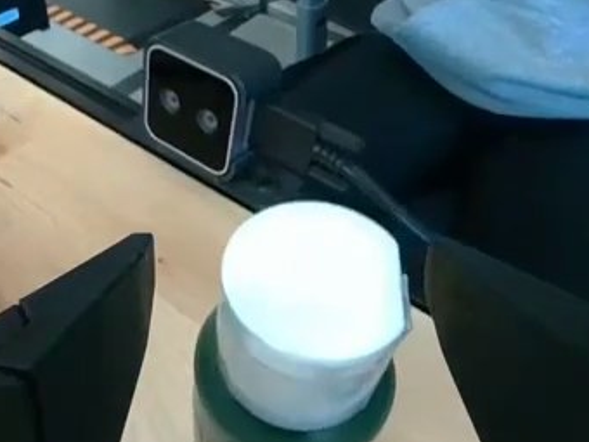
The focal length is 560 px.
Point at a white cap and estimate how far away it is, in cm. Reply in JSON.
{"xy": [312, 311], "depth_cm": 7.3}
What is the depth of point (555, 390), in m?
0.069
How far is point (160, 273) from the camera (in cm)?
19.5
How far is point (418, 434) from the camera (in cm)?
16.0
